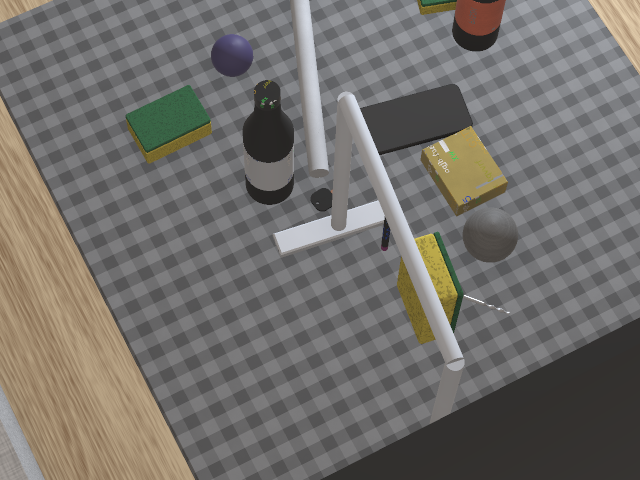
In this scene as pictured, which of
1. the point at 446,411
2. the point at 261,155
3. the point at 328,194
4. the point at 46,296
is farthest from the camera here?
the point at 46,296

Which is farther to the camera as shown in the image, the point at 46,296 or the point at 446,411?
the point at 46,296

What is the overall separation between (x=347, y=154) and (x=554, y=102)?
0.39 meters

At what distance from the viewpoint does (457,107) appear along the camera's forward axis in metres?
2.06

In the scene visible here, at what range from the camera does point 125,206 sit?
2.01m

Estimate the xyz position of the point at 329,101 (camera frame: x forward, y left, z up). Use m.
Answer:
(2.070, -0.012, 0.176)

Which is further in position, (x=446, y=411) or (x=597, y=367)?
(x=446, y=411)

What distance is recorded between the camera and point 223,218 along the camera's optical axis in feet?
6.57

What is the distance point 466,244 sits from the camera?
1.95 metres

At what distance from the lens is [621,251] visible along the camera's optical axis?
6.534 feet

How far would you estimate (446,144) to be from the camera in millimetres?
2014

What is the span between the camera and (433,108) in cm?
205.9

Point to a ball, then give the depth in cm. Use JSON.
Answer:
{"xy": [490, 235], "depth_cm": 192.8}

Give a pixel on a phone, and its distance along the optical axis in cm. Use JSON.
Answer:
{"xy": [417, 118], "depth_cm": 205.3}

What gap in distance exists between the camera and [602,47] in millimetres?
2109

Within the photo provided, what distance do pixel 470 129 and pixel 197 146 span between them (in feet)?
1.12

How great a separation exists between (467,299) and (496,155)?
20.1cm

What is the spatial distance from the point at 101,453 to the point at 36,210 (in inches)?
18.01

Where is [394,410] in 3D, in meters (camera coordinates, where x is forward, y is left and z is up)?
(1.904, -0.087, -0.199)
